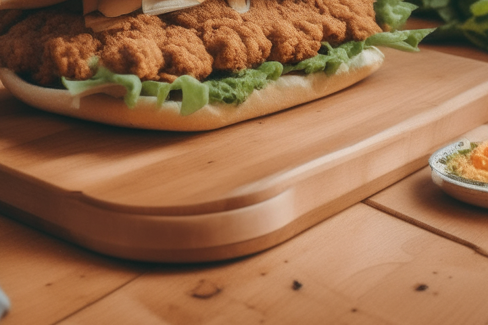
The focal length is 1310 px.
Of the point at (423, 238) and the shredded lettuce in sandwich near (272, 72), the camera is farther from the shredded lettuce in sandwich near (272, 72).
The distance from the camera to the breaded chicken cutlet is 674 mm.
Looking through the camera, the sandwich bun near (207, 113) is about 656 mm away.
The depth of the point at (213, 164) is 623 mm.
